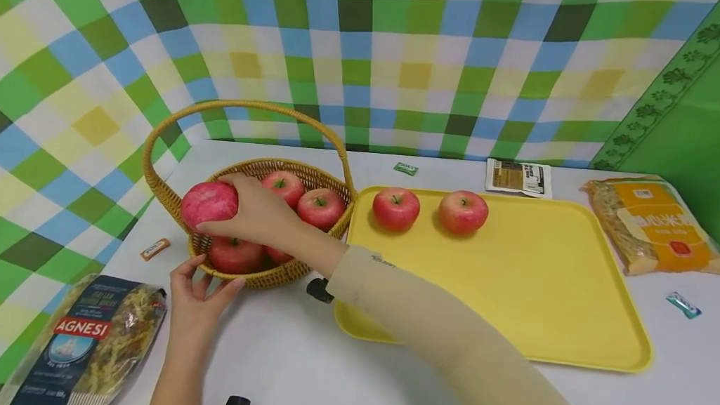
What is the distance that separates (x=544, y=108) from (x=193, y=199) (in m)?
0.598

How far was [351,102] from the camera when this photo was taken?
641mm

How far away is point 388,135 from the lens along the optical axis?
70.5 cm

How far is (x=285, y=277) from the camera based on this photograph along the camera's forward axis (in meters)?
0.487

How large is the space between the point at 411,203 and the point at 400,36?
297 millimetres

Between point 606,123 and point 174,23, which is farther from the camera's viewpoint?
point 606,123

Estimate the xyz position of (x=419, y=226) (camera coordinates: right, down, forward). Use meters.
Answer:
(0.105, 0.048, 0.590)

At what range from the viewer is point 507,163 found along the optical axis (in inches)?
26.79

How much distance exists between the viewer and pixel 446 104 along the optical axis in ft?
2.013

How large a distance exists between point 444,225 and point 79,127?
23.58 inches

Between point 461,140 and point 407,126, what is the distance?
118 millimetres

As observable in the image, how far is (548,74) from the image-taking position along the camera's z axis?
53.3 centimetres

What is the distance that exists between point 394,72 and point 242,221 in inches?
15.27

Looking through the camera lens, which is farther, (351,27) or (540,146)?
(540,146)

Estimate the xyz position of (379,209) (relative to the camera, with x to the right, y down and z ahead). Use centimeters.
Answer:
(3.2, 1.2, 54.4)

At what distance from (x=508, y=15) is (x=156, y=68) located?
0.577m

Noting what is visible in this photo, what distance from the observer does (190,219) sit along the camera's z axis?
41.3cm

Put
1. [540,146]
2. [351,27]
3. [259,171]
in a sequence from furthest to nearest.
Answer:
[540,146]
[259,171]
[351,27]

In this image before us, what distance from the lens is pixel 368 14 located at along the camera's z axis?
0.495 metres

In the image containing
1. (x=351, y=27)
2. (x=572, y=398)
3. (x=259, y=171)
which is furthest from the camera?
(x=259, y=171)

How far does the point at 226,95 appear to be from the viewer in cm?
66.5

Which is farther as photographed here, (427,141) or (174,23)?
(427,141)

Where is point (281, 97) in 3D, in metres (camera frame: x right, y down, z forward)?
(-0.158, -0.234, 0.657)
